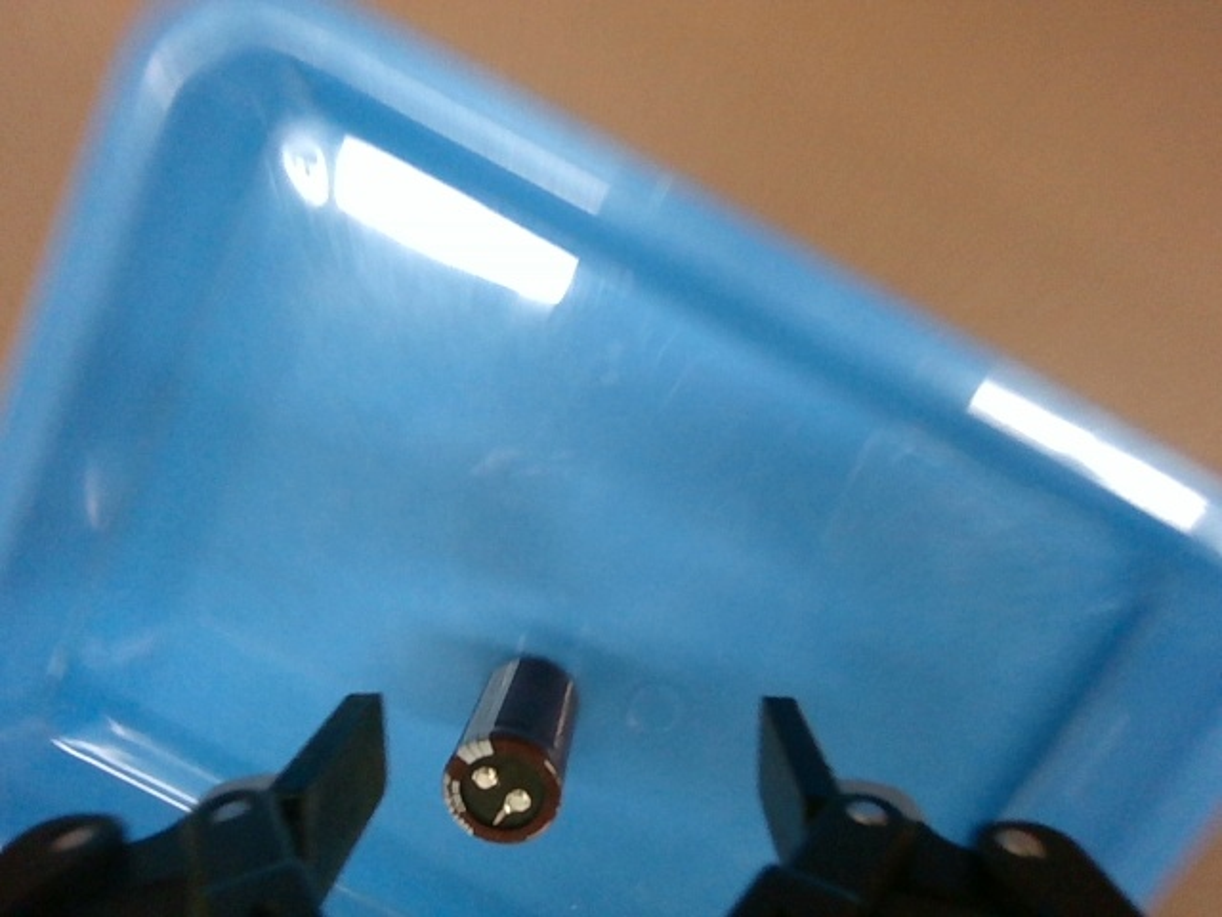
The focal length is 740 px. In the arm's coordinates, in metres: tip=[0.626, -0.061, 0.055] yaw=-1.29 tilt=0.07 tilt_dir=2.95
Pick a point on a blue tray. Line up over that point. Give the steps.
Blue tray: pixel (231, 308)
Going straight down, the gripper lands at: (588, 645)
Gap right in the image ~ -0.098 m
Gap up in the image ~ 0.101 m
Image right, in the arm's axes = (cos(yaw), sin(yaw)) = (cos(-1.29), sin(-1.29)) = (0.277, -0.961)
Image up, in the arm's axes = (-sin(yaw), cos(yaw)) = (0.961, 0.277)
Move = gap right * image right + gap up * image up = -0.098 * (0.277, -0.961) + 0.101 * (0.961, 0.277) = (0.070, 0.122) m
Goal = tip + move = (0.626, -0.061) + (0.070, 0.122) = (0.696, 0.061) m
Distance to move = sqrt(0.070**2 + 0.122**2) = 0.141 m
Already lined up (within 0.02 m)? 0.141 >= 0.02, so no
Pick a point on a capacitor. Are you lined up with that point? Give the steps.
Capacitor: pixel (512, 747)
Going straight down, the gripper lands at: (588, 645)
Gap right in the image ~ -0.015 m
Gap up in the image ~ -0.005 m
Image right, in the arm's axes = (cos(yaw), sin(yaw)) = (cos(-1.29), sin(-1.29)) = (0.277, -0.961)
Image up, in the arm's axes = (-sin(yaw), cos(yaw)) = (0.961, 0.277)
Move = gap right * image right + gap up * image up = -0.015 * (0.277, -0.961) + (-0.005) * (0.961, 0.277) = (-0.009, 0.013) m
Goal = tip + move = (0.626, -0.061) + (-0.009, 0.013) = (0.617, -0.048) m
Distance to move = sqrt((-0.009)**2 + 0.013**2) = 0.016 m
Lined up (within 0.02 m)? 0.016 < 0.02, so yes
